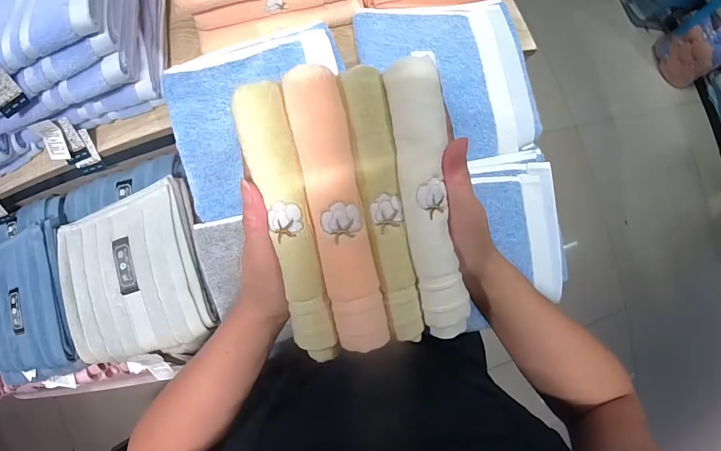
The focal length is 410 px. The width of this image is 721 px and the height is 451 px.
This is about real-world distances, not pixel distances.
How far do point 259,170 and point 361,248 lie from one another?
0.078m

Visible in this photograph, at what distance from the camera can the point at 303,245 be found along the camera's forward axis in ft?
0.812

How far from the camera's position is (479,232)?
0.874 feet

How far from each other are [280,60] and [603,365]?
0.412 metres

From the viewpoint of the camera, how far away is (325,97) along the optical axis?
234mm

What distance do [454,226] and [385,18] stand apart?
10.19 inches

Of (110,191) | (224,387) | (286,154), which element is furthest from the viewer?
(110,191)

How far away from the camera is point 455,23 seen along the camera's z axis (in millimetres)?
401

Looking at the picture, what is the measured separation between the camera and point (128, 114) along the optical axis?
379 mm

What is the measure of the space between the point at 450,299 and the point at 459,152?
0.095 m

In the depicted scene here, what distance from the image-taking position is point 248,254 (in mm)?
262

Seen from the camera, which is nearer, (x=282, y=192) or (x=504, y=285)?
(x=282, y=192)

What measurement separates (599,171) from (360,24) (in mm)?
1586

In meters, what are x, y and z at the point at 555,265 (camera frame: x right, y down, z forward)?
(0.220, 0.046, 0.422)

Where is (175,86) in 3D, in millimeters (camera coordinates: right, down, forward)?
(-188, -140, 366)

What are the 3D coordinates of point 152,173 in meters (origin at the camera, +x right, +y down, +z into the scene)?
(-0.248, -0.061, 0.440)

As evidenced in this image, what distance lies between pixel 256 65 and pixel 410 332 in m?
0.292

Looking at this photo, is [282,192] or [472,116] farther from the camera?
[472,116]

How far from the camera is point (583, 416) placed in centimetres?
28.2

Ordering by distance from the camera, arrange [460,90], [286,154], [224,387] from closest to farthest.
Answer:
1. [286,154]
2. [224,387]
3. [460,90]

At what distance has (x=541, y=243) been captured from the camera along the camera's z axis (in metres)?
0.414

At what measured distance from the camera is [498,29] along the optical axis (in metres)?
0.409

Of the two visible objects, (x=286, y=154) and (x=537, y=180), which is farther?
(x=537, y=180)
